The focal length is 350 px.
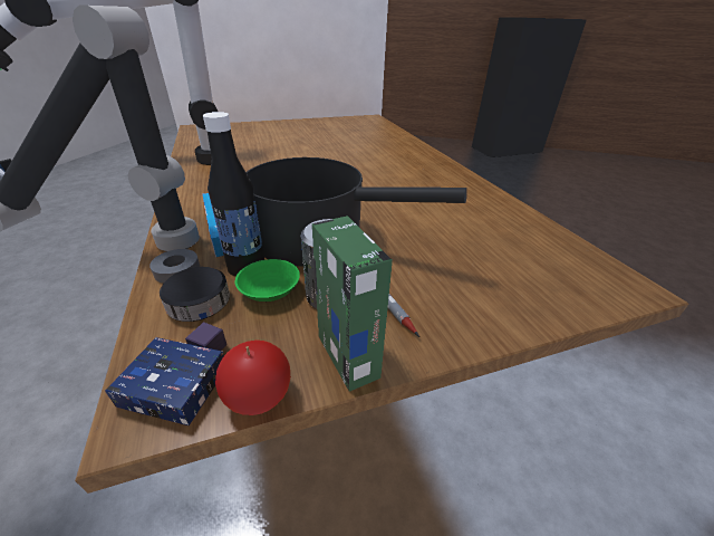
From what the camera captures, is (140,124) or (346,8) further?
(346,8)

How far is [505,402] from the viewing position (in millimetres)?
1141

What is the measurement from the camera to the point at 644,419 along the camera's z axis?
1.103 metres

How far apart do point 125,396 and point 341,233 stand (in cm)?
26.5

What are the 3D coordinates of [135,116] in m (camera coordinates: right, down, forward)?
(-0.306, -0.209, 0.478)

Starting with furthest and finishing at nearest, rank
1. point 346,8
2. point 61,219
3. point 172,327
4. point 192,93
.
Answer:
1. point 61,219
2. point 346,8
3. point 192,93
4. point 172,327

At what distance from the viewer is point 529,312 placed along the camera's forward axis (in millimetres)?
490

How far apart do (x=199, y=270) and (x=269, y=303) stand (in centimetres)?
11.1

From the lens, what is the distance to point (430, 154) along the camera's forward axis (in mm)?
1051

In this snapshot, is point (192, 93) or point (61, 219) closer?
point (192, 93)

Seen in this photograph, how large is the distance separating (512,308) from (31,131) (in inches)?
28.07

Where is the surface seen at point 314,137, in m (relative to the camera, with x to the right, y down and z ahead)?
(-0.145, -0.439, 1.169)

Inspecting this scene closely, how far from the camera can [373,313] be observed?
325 mm

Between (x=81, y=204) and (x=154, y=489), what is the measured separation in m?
2.065

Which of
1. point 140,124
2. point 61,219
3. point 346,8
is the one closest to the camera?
point 140,124

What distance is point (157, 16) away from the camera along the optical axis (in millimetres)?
1079

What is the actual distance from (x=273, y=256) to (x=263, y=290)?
3.12 inches

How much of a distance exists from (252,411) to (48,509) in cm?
98.6

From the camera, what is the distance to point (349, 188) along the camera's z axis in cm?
65.0

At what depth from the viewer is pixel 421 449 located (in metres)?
1.011

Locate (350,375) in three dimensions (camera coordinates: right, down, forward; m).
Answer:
(-0.006, 0.113, 0.364)

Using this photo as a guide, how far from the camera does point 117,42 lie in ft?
1.375
